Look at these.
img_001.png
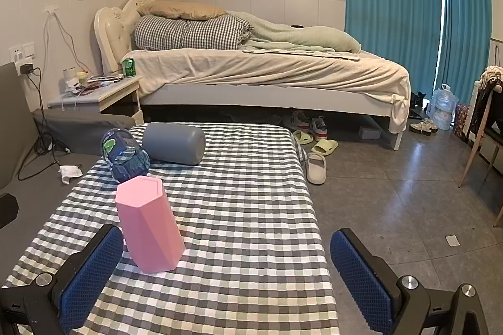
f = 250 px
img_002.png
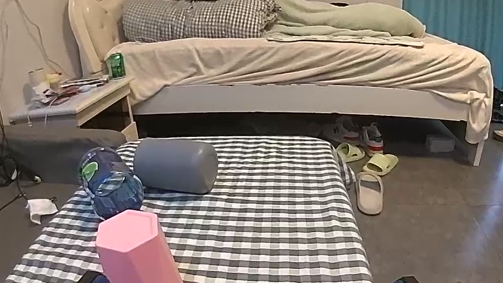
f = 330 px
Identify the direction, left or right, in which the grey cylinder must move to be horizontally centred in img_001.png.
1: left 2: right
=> 2
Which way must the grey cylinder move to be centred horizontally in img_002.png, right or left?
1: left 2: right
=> 2
